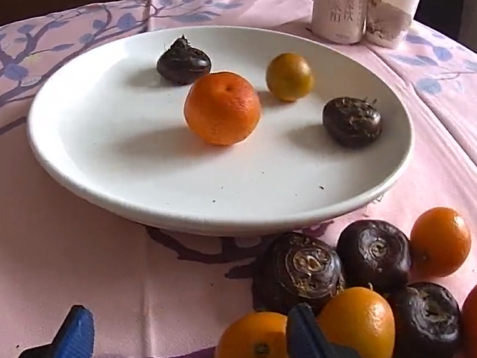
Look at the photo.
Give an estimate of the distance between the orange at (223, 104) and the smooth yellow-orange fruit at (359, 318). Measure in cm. About 14.4 centimetres.
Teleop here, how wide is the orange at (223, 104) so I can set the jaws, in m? About 0.046 metres.
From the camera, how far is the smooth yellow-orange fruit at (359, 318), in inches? About 5.1 inches.
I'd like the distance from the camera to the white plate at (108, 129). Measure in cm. About 25.8 centimetres.
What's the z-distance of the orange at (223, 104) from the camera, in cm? About 22.0 centimetres.
